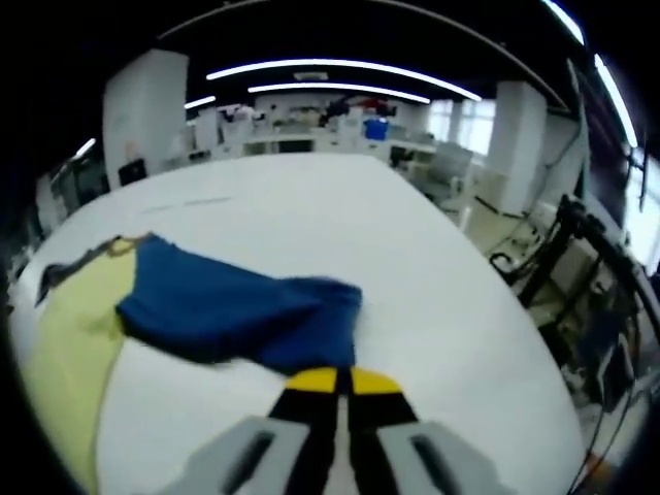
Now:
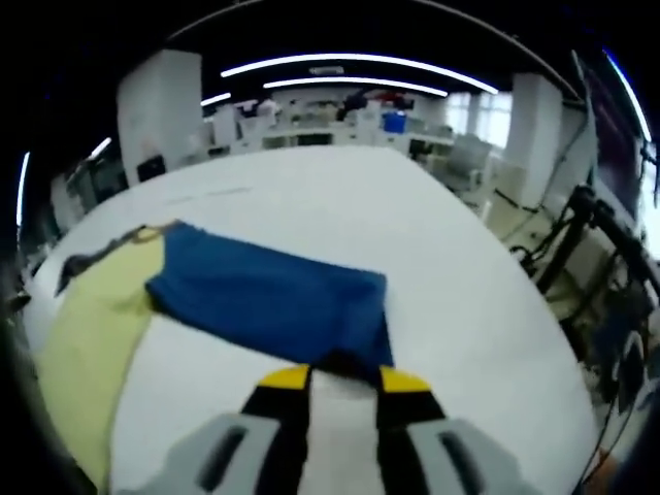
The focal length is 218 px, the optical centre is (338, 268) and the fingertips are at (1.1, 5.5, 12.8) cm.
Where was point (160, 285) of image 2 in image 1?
[131, 306]
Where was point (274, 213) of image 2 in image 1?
[250, 227]
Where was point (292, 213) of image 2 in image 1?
[268, 227]
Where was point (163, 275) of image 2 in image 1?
[134, 295]
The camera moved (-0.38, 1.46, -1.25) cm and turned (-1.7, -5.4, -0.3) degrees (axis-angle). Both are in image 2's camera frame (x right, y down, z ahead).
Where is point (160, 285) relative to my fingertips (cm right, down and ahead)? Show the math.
Match in image 1: (131, 306)
Lens distortion: too large to triangulate
Depth ≈ 17.6 cm
Right of the camera ≈ -19.2 cm
Down from the camera ≈ 1.8 cm
Offset = (right, down, depth) − fingertips = (-19.2, 1.8, 17.6) − (1.1, 5.5, 12.8) = (-20.3, -3.7, 4.8) cm
Is that point where the fingertips would close? no
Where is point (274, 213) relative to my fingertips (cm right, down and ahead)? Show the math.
Match in image 1: (250, 227)
Lens distortion: small
Without the rotation = (250, 227) rotated by (1.7, 5.4, 0.3) degrees = (273, 221)
Disparity in y = 221 − 213 = 8 px, too small to triangulate
Depth ≈ 32.4 cm
Right of the camera ≈ -10.0 cm
Down from the camera ≈ -8.6 cm
Offset = (right, down, depth) − fingertips = (-10.0, -8.6, 32.4) − (1.1, 5.5, 12.8) = (-11.1, -14.1, 19.6) cm
Is that point where the fingertips would close? no
